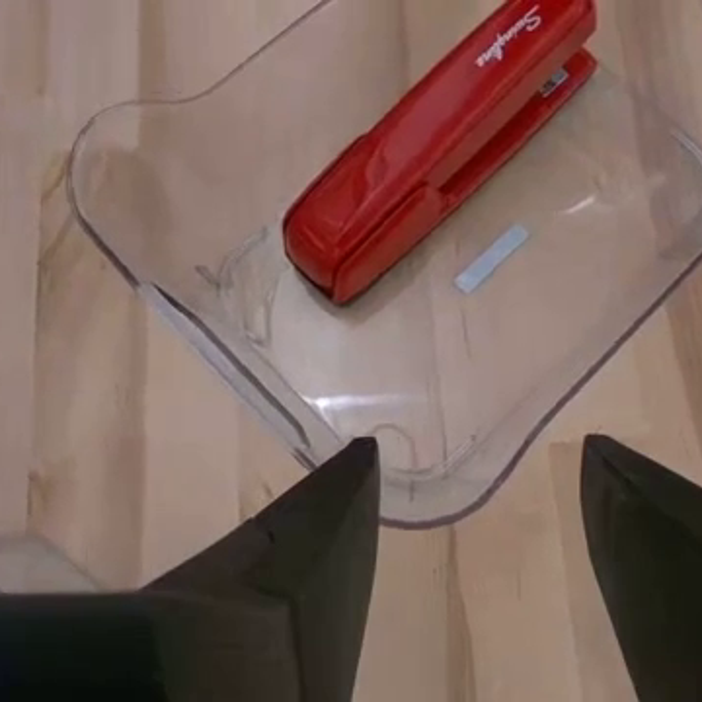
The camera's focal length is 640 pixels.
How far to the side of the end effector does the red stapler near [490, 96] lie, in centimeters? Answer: 1.6 to the right
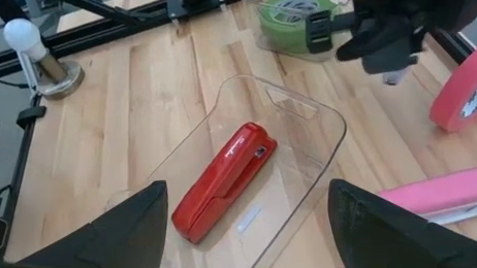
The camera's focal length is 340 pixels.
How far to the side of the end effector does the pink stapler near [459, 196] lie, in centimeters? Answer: 22.6 to the right
